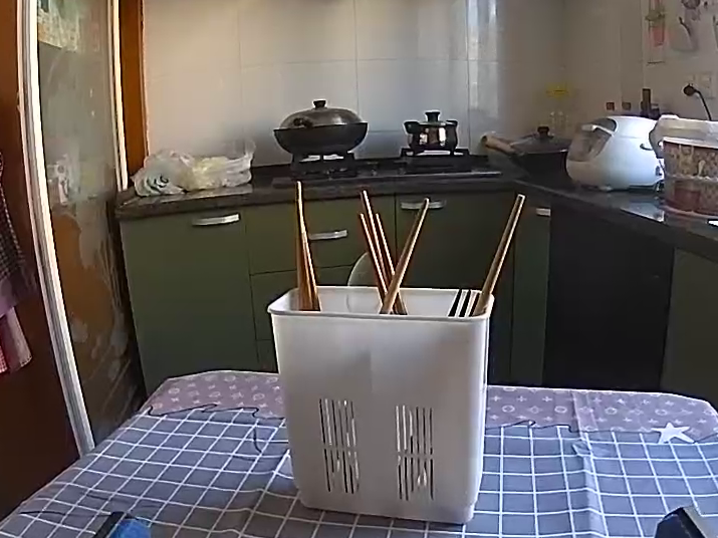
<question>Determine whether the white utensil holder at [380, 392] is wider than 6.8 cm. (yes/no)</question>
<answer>yes</answer>
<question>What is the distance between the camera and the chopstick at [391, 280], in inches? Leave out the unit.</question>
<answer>17.1</answer>
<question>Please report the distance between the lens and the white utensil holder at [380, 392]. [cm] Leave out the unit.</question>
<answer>40.2</answer>
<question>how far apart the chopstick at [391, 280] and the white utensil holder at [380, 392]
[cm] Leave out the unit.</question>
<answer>8.3</answer>
